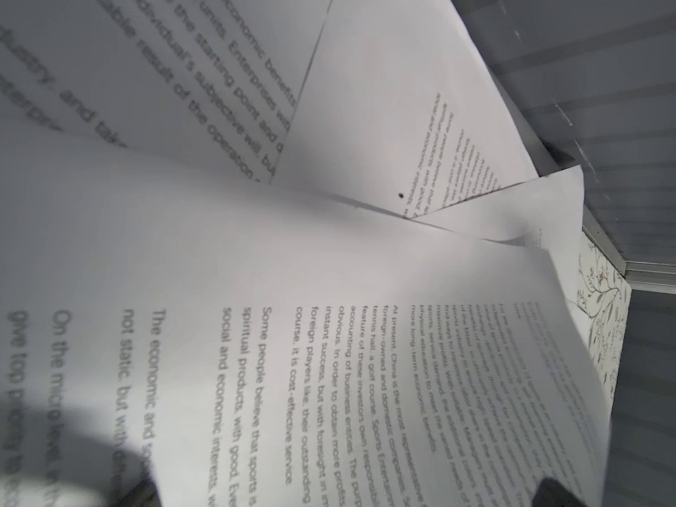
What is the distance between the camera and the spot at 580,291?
37 centimeters.
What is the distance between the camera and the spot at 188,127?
9 centimeters.
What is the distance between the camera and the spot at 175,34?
9 centimeters.
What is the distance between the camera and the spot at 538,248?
26 centimeters.
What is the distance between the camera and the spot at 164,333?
9 centimeters.
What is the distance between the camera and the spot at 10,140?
7 centimeters.
